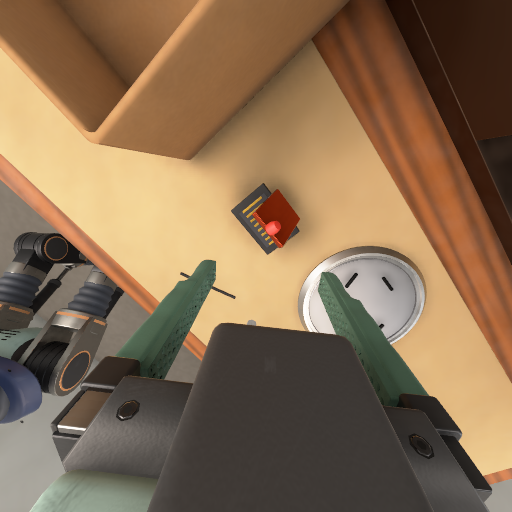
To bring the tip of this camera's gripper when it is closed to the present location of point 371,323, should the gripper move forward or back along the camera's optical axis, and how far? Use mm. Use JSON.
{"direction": "back", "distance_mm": 61}

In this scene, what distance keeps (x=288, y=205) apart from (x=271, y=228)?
3.22 inches

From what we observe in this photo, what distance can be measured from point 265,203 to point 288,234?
0.177ft

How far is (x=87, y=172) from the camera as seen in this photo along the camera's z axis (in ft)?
1.30

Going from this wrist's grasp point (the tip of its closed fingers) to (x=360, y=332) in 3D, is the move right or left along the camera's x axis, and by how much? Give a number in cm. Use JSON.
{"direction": "right", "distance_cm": 4.0}

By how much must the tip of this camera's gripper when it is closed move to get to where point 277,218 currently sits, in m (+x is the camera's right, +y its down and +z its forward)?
(0.021, -0.068, 0.132)

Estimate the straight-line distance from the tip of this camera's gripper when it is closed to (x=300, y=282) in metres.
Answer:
0.29

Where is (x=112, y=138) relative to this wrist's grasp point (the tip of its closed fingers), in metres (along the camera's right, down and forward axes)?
(-0.131, -0.115, 0.015)

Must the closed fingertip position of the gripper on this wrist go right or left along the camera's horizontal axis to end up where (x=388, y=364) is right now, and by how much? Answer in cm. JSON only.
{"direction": "right", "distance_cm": 4.2}

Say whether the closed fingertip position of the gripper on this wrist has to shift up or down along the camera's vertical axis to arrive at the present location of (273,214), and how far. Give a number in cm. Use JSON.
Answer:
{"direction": "up", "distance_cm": 7.3}

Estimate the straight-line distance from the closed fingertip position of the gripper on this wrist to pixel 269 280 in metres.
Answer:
0.29

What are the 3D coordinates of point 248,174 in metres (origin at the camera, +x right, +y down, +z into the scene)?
(-0.013, -0.144, 0.380)

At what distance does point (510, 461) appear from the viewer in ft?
1.98

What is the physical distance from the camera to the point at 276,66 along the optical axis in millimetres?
303

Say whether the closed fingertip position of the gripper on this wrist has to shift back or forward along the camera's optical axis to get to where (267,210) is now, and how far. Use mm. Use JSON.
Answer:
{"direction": "forward", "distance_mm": 123}

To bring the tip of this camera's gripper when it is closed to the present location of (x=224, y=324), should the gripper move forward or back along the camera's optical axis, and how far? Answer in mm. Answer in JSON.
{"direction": "back", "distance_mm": 119}

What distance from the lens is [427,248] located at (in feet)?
1.33

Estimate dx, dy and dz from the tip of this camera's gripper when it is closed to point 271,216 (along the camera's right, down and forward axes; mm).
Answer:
(12, -69, 124)

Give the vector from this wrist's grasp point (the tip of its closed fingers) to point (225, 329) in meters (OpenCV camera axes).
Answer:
(-0.016, 0.001, -0.121)

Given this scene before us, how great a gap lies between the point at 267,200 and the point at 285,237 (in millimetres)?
57
